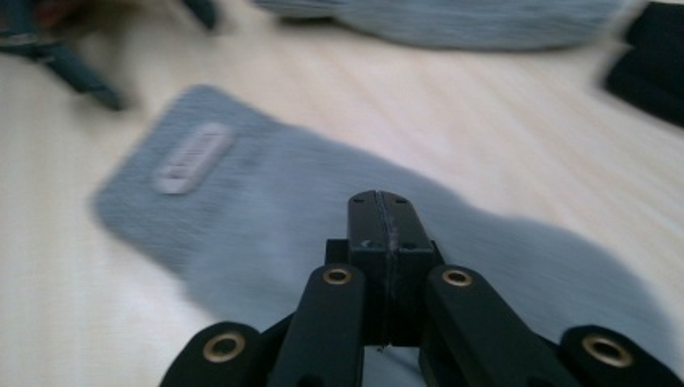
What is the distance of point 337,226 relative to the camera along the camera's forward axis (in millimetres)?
163

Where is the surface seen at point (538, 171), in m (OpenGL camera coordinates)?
(0.098, 0.011, -0.174)

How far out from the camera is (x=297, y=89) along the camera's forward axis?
0.211m

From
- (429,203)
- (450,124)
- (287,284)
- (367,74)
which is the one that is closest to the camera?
(287,284)

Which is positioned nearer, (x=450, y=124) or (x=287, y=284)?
(x=287, y=284)

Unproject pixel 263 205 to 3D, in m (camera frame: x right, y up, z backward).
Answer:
(-0.038, -0.006, -0.171)

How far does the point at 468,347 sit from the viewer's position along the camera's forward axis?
5.4cm

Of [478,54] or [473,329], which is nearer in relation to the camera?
[473,329]

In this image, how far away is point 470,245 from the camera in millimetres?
154

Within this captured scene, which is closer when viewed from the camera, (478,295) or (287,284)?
(478,295)

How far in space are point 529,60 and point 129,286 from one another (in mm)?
250

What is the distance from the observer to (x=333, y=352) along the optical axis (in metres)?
0.053

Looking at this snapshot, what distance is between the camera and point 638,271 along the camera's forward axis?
0.485ft

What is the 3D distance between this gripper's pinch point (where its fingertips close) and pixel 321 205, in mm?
59

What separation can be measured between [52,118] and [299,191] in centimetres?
16.9

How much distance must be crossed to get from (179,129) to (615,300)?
0.735ft

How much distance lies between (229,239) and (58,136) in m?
0.134

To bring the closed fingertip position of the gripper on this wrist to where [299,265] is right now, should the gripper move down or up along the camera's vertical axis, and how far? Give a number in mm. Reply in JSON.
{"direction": "down", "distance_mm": 25}

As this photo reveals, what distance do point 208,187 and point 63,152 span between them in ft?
0.318

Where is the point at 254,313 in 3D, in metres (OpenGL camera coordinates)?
(-0.034, -0.047, -0.138)

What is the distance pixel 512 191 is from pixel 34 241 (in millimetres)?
236

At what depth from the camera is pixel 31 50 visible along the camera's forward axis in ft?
0.583

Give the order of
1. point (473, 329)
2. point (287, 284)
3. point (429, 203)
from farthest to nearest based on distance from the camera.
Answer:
point (429, 203) → point (287, 284) → point (473, 329)

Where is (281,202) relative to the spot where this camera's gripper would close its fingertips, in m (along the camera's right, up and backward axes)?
(-0.038, 0.002, -0.059)

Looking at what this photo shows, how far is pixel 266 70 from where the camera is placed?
0.221 m

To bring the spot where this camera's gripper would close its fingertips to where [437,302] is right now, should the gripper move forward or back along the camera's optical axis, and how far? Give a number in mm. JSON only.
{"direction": "back", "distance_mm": 46}

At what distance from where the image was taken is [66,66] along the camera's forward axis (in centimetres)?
18.3
